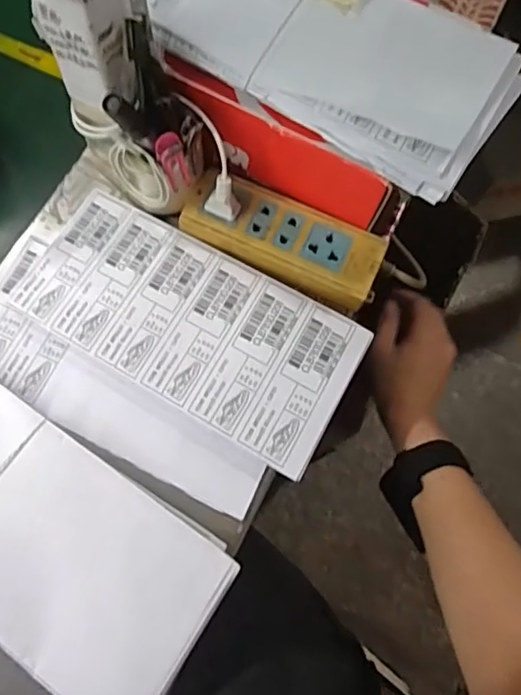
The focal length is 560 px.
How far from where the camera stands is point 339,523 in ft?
3.50

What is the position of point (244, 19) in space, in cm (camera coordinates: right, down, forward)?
(-1.1, -22.4, 36.1)

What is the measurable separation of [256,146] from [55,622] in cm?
35.3

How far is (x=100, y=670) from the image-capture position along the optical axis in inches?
13.87

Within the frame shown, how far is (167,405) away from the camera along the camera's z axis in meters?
0.39

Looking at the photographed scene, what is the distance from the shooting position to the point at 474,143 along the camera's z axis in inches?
13.77

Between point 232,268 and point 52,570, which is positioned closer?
point 52,570

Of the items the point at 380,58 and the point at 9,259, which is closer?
the point at 380,58

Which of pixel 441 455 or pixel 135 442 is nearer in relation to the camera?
pixel 135 442

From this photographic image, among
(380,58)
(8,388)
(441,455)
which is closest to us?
(380,58)

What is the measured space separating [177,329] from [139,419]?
0.07m

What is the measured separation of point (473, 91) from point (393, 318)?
0.22 meters

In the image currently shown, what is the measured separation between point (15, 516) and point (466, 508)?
0.31 meters

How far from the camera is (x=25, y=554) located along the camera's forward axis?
367 mm

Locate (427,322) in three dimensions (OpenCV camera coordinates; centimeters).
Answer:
(14.7, -2.4, 50.7)

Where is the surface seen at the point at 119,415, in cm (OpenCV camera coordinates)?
(-10.1, 4.7, 39.5)

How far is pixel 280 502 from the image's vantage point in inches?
41.41

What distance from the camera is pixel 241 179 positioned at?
0.43 m

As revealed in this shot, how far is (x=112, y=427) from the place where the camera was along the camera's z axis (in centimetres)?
39.6

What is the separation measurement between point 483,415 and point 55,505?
0.92 meters

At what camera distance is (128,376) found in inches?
15.63

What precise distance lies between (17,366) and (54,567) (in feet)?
0.47

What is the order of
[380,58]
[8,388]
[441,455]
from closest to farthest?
[380,58]
[8,388]
[441,455]
